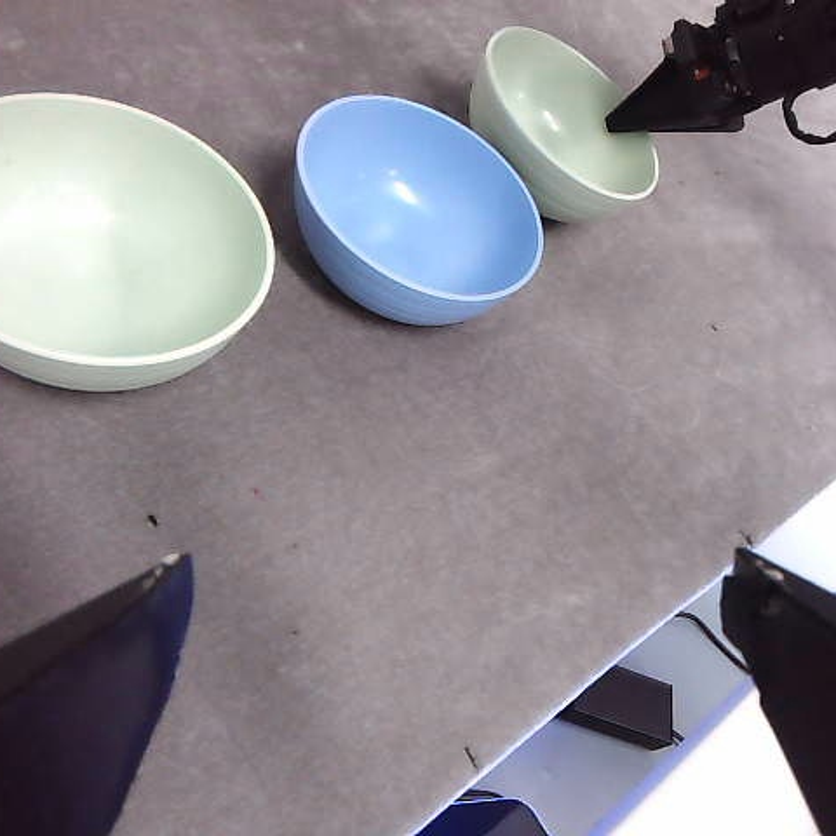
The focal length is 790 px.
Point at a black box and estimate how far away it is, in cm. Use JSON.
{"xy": [624, 706], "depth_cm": 127.4}
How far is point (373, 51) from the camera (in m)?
0.553
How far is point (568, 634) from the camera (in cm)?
37.6
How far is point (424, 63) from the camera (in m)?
0.573
